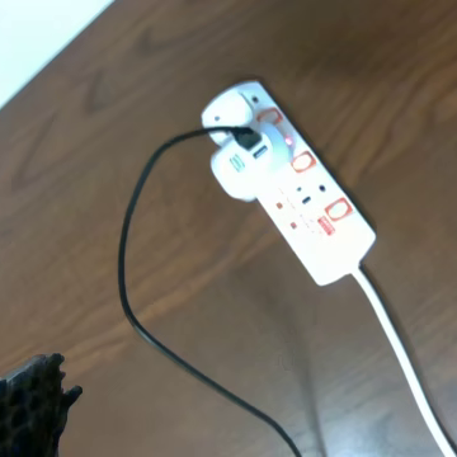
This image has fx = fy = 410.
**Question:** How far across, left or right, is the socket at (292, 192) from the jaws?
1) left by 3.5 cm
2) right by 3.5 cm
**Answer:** 2

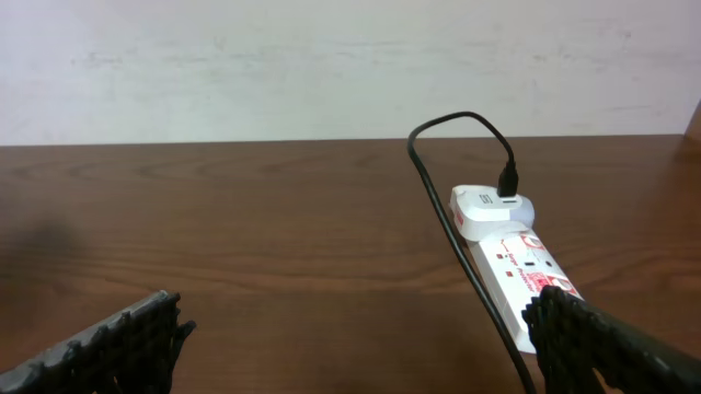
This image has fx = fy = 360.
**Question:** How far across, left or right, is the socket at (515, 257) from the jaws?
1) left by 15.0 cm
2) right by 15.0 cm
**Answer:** 2

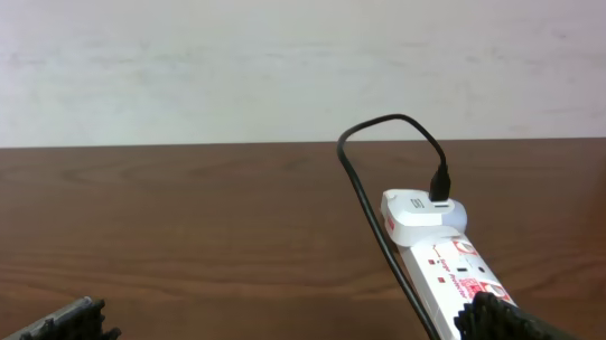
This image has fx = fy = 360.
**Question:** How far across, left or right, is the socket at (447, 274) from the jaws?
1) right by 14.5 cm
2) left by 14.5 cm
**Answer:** 1

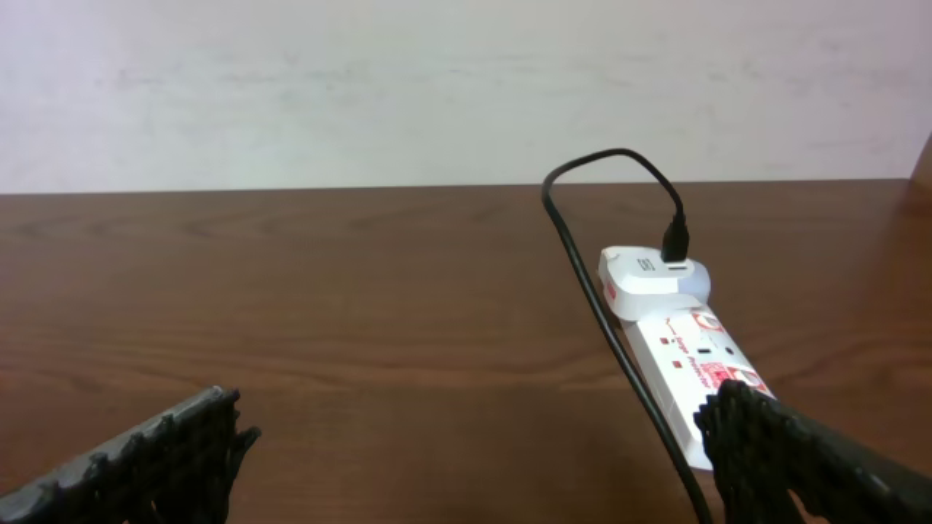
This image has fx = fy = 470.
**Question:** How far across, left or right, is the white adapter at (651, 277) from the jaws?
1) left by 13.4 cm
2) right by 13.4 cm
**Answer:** 2

